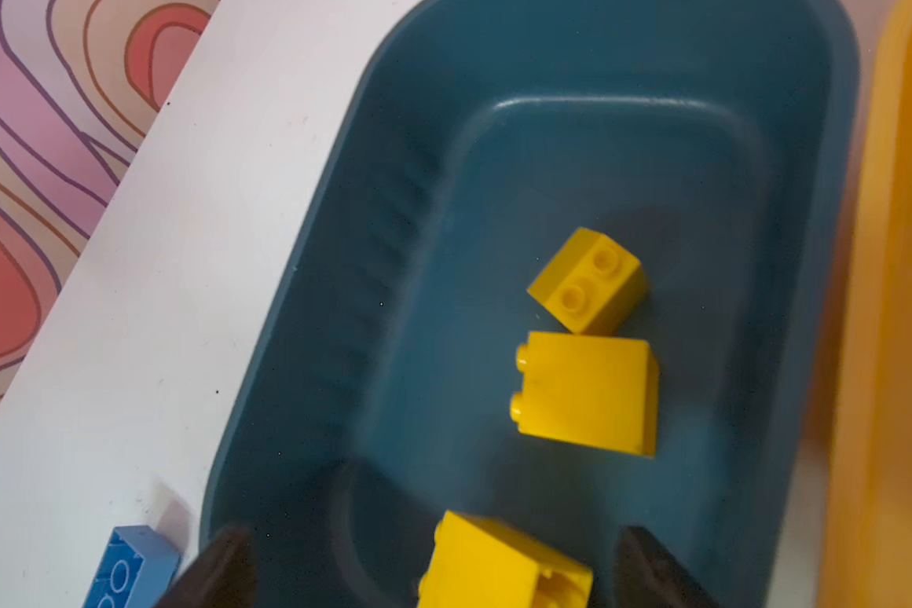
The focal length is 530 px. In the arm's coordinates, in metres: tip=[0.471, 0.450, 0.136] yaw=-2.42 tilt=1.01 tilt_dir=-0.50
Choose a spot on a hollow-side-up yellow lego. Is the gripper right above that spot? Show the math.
Hollow-side-up yellow lego: at (504, 595)
Where the gripper would land: (575, 542)
Gap right in the picture ≈ -0.014 m
Gap up in the picture ≈ -0.013 m
Picture right, in the arm's axes = (cos(yaw), sin(yaw)) = (cos(-2.42), sin(-2.42)) = (-0.751, -0.661)
Picture up, in the arm's axes = (-sin(yaw), cos(yaw)) = (0.661, -0.751)
Move = gap right · picture right + gap up · picture up = -0.014 · (-0.751, -0.661) + (-0.013) · (0.661, -0.751) = (0.002, 0.019) m
New position = tip + move = (0.471, 0.450) + (0.002, 0.019) = (0.473, 0.469) m
Distance to move = √(0.002² + 0.019²) = 0.019 m
Lined up (within 0.02 m)? 0.019 < 0.02, so yes
